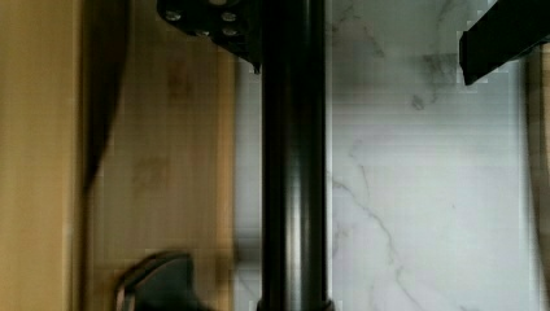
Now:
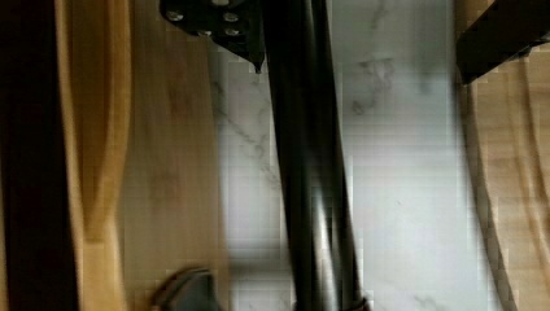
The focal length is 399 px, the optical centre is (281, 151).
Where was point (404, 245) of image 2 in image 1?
[454, 250]
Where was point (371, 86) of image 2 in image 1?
[433, 81]
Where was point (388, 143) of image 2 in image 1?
[447, 142]
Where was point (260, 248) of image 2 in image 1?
hidden
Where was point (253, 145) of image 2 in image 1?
hidden
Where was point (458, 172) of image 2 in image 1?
[520, 179]
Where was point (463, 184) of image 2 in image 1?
[524, 192]
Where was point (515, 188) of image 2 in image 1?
out of view
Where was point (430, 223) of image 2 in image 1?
[484, 230]
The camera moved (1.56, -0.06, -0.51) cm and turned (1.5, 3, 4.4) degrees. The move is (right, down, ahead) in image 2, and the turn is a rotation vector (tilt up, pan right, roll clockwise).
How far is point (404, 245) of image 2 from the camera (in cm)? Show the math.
Same point in image 1: (454, 250)
Lens distortion: small
Without the rotation = (454, 250) rotated by (-1.5, -3, -4.4) degrees = (438, 246)
Parallax in x = 438 - 404 = 34 px
Pixels from centre = 438 - 281 = 157 px
Depth = (focal length × move right - pixels from centre × move ahead) / parallax = (399 × 1.56 - 157 × (-0.51)) / 34 = (622.44 - (-80.07)) / 34 = 702.51 / 34 = 20.7 cm
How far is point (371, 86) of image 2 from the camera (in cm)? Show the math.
Same point in image 1: (433, 81)
Lens distortion: small
Without the rotation = (433, 81) rotated by (-1.5, -3, -4.4) degrees = (404, 82)
Parallax in x = 404 - 371 = 33 px
Pixels from centre = 404 - 281 = 123 px
Depth = (focal length × move right - pixels from centre × move ahead) / parallax = (399 × 1.56 - 123 × (-0.51)) / 33 = (622.44 - (-62.73)) / 33 = 685.17 / 33 = 20.8 cm
